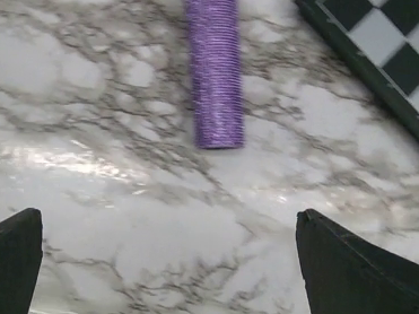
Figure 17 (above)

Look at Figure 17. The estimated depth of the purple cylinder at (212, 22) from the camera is 322 millimetres.
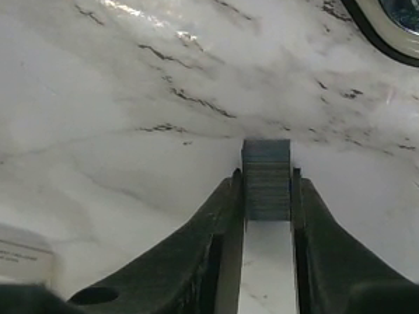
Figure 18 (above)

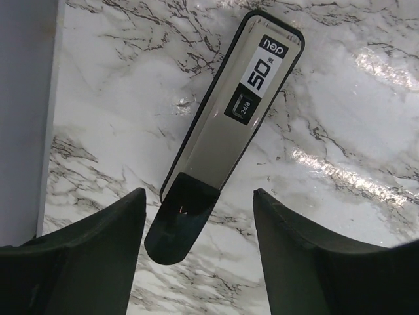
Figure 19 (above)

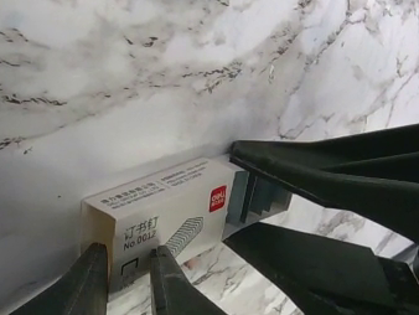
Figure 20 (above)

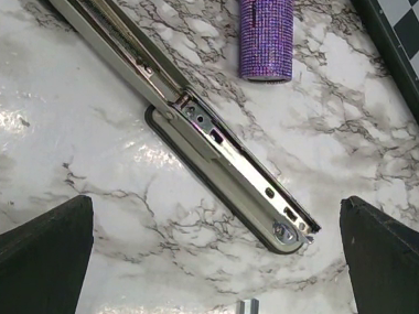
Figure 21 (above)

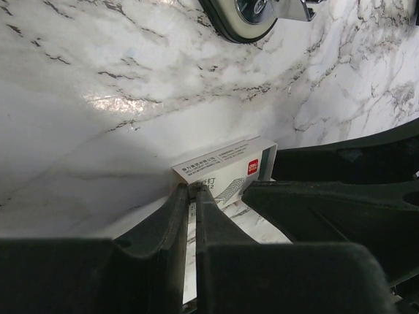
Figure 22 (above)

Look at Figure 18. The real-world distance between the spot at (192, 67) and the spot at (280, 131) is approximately 28 millimetres.
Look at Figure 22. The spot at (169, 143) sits 136 millimetres from the camera.
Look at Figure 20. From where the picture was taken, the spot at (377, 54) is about 276 millimetres away.
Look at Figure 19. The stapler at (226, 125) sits 127 millimetres from the camera.
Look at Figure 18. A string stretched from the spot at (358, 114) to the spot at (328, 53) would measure 18 millimetres.
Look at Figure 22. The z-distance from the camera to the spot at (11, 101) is 86 millimetres.
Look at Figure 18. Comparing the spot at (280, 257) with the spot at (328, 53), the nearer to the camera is the spot at (328, 53).
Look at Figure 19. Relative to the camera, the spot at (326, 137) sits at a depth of 166 millimetres.
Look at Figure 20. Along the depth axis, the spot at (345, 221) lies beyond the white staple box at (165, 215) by 218 millimetres.
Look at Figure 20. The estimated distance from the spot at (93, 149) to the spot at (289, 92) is 106 millimetres.
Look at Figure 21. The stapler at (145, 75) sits 259 millimetres from the camera.
